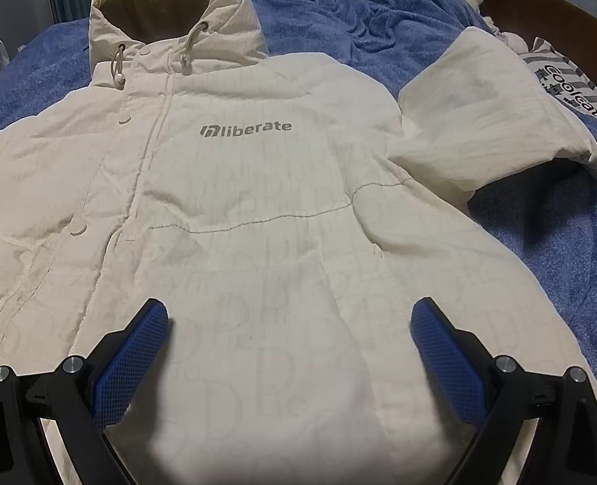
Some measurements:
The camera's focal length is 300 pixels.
Need to know the nearer one: pixel (262, 461) or pixel (387, 234).
pixel (262, 461)
How far from pixel (284, 248) is pixel (520, 151), in mm? Number only.
166
distance camera pixel (399, 189)
I need it in mm. Number only.
195
Depth-wise, which is further back, pixel (83, 167) or pixel (340, 6)?
pixel (340, 6)
Along the viewing direction, how far away is pixel (284, 248), in mm? Number only.
172
Depth to pixel (520, 151), please. I need it in mm. Number only.
151
